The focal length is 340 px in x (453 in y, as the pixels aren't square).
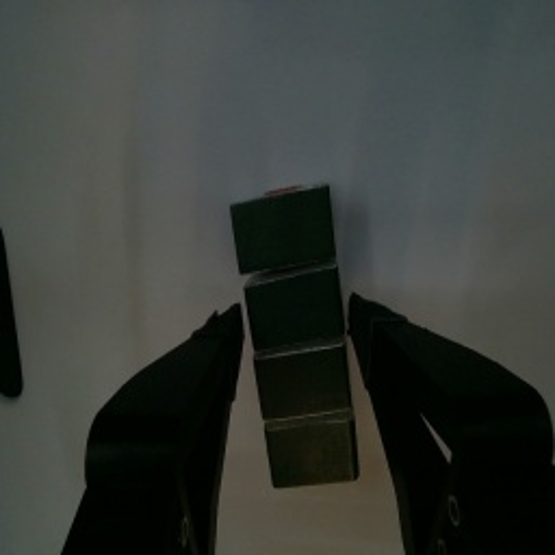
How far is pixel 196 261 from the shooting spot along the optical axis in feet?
0.58

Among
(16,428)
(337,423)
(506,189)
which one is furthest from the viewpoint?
(16,428)

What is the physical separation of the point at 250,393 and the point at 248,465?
32mm

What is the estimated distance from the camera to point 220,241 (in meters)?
0.17

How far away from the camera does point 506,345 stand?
164mm

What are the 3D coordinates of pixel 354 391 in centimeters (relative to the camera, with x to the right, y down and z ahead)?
(3.8, 4.3, 17.4)

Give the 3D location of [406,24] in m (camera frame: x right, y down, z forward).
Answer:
(0.058, -0.087, 0.153)

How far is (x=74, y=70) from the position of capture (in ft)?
0.56

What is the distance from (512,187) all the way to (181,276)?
166 millimetres

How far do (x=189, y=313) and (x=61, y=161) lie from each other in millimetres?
90

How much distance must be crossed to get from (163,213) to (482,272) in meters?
0.16

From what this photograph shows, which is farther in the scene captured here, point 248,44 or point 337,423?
point 248,44

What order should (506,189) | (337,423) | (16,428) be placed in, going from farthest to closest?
(16,428), (506,189), (337,423)

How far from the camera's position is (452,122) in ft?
0.52

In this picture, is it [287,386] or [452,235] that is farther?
[452,235]

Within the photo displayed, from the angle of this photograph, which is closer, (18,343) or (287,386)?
(287,386)

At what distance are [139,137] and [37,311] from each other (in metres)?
0.10

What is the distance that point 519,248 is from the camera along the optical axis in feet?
0.53

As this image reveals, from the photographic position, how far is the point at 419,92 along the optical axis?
157 millimetres

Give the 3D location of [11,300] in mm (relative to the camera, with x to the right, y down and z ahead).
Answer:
(-152, 9, 190)

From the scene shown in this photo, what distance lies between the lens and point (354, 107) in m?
0.16

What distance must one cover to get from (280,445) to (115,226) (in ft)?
0.40

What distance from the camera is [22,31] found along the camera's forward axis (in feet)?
0.56
